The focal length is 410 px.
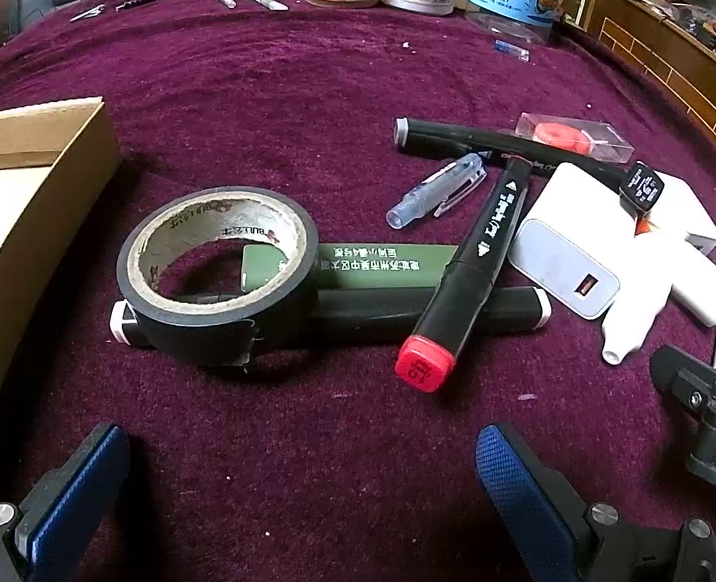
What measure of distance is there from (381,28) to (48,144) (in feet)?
0.94

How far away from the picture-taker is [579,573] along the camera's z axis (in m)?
0.06

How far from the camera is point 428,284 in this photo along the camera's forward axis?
0.13 meters

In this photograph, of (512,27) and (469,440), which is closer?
(469,440)

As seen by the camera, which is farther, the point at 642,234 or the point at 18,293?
the point at 642,234

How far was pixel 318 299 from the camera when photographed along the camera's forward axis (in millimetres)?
120

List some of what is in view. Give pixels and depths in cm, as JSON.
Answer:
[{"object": "worktop", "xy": [299, 81], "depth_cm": 22.7}, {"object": "green tube", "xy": [384, 275], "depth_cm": 13.0}, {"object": "black tape roll", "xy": [218, 274], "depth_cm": 13.7}]

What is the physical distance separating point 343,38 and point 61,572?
35.7 cm

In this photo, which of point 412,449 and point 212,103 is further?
point 212,103

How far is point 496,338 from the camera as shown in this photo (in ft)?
0.44

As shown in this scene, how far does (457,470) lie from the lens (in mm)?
107

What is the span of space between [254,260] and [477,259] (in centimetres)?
6.9

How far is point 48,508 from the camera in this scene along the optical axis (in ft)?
0.18

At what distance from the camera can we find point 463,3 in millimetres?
363

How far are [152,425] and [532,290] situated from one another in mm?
130

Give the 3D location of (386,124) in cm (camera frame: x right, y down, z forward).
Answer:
(1.7, -8.9, 20.7)

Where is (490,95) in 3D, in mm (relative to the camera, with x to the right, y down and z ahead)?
(95, -133, 247)

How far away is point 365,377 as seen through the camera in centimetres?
12.2
